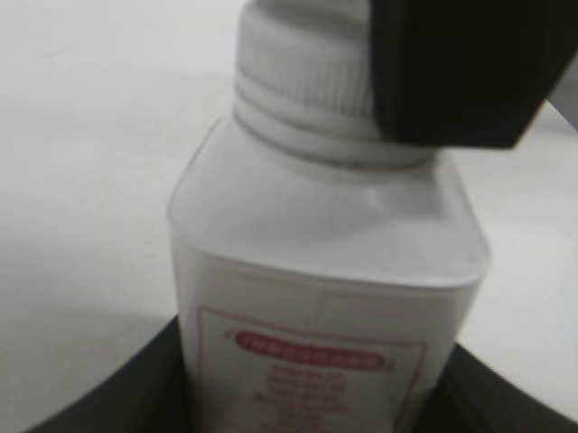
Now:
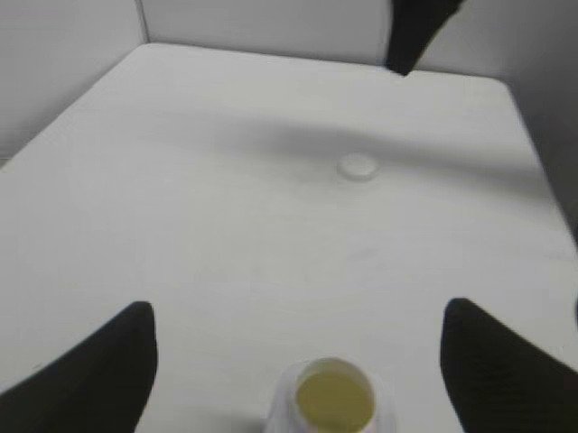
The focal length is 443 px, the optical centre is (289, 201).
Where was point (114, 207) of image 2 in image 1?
out of view
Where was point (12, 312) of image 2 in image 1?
out of view
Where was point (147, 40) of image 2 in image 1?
out of view
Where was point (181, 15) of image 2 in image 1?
out of view
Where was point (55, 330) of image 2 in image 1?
out of view
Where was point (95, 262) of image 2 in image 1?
out of view
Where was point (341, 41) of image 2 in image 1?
out of view
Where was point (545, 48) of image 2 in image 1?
out of view
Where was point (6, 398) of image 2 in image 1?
on the gripper
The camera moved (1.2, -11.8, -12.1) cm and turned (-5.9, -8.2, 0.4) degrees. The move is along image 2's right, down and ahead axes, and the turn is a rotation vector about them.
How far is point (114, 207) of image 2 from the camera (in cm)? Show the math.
Match in image 1: out of view, so can't triangulate
Depth by eye ≈ 45.3 cm
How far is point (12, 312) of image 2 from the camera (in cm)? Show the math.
Match in image 1: out of view, so can't triangulate
Depth by eye ≈ 35.2 cm
